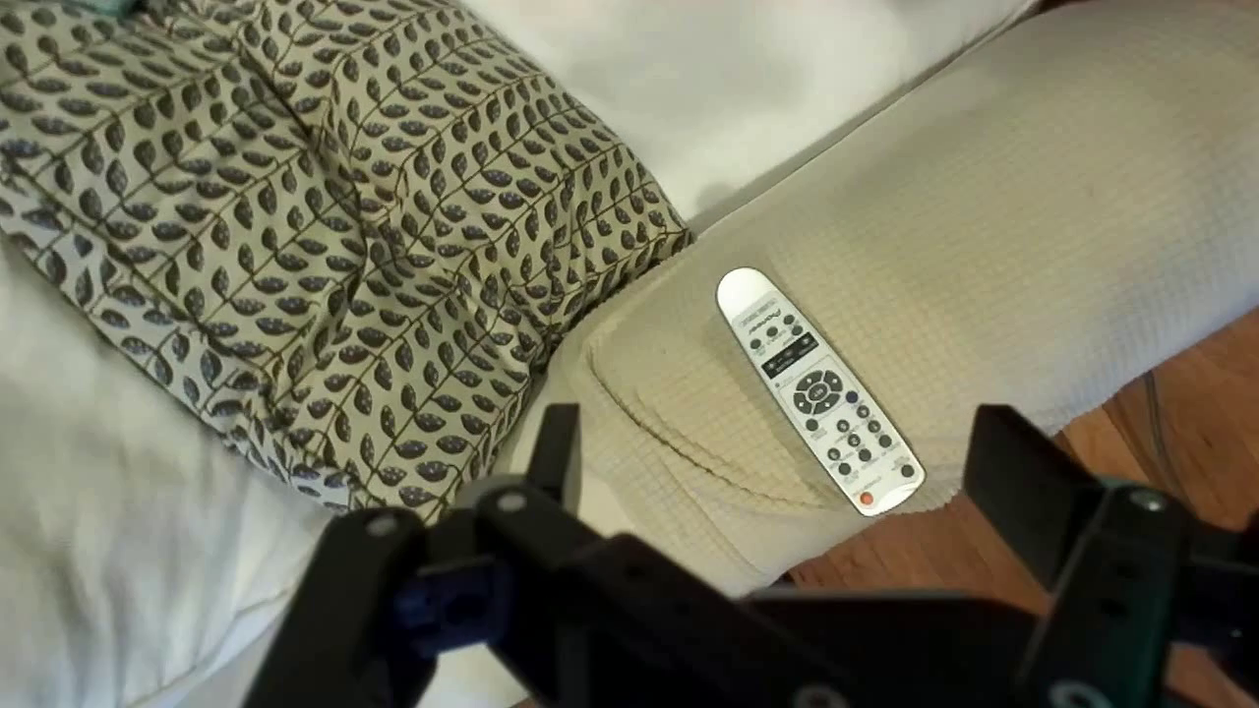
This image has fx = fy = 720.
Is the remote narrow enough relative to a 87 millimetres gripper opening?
Yep.
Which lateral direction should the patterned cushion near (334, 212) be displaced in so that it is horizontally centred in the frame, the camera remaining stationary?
Right.
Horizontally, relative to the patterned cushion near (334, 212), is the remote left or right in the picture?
Right.
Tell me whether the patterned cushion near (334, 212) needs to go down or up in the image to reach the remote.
Down.
